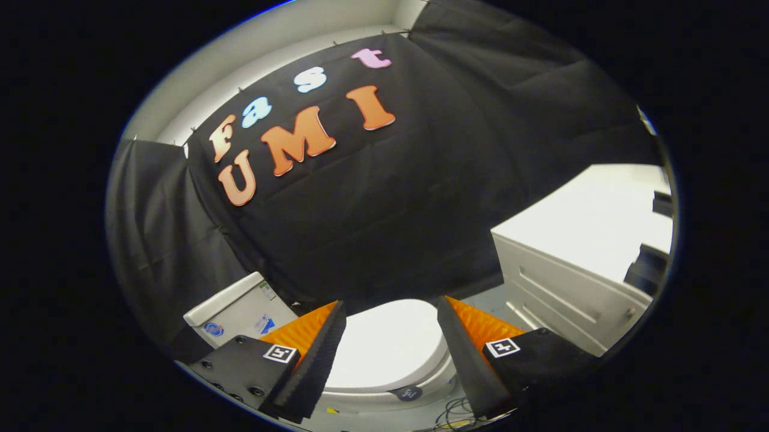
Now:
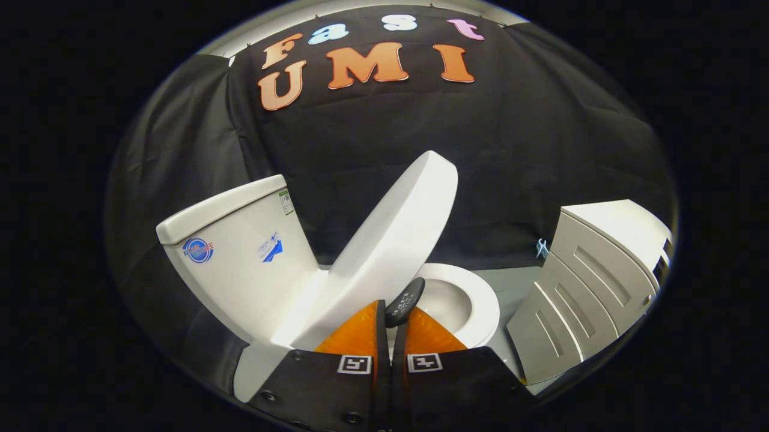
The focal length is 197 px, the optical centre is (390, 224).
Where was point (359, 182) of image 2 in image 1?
[335, 252]
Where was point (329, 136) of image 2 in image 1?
[295, 219]
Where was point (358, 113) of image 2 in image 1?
[309, 192]
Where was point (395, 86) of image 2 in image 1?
[328, 155]
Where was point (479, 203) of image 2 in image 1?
[449, 237]
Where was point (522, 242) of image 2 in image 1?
hidden
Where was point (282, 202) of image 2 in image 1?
[263, 292]
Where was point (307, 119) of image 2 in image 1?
[272, 207]
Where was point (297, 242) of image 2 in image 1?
[286, 317]
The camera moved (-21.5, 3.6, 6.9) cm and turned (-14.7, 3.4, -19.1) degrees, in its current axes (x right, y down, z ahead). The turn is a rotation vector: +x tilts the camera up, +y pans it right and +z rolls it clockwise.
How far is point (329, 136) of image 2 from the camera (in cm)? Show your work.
In image 1: (295, 219)
Lens distortion: too large to triangulate
Depth ≈ 87.6 cm
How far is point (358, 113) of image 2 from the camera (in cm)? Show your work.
In image 1: (309, 192)
Lens distortion: too large to triangulate
Depth ≈ 80.2 cm
